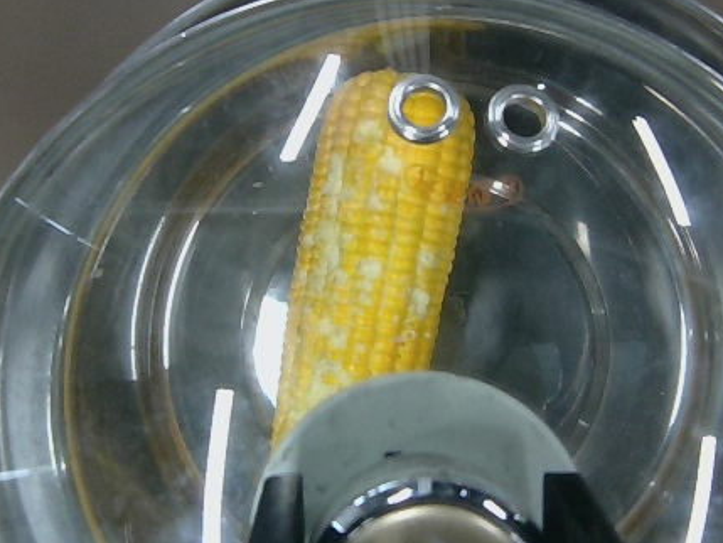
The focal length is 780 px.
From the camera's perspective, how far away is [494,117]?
0.24m

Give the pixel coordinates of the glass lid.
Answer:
[664, 270]

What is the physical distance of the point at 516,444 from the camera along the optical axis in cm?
15.4

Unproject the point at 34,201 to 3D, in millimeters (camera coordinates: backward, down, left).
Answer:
(-194, -17, 81)

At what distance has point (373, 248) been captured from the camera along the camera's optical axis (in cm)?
22.9

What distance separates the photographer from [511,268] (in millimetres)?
284

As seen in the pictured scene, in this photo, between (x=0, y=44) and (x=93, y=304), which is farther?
(x=0, y=44)

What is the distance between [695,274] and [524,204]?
59 mm

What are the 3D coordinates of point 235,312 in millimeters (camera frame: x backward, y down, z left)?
(-267, 14, 43)

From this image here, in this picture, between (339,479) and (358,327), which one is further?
(358,327)

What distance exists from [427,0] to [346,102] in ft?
0.13

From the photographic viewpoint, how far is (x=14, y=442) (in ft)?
0.68

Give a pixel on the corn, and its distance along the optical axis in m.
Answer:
(386,253), 0.229 m

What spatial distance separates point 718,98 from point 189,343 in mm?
174

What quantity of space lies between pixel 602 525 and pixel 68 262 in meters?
0.15

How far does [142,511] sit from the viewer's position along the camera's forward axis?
0.778 feet

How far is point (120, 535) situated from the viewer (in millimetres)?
229

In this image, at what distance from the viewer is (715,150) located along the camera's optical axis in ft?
0.69

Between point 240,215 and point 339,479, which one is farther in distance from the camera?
point 240,215
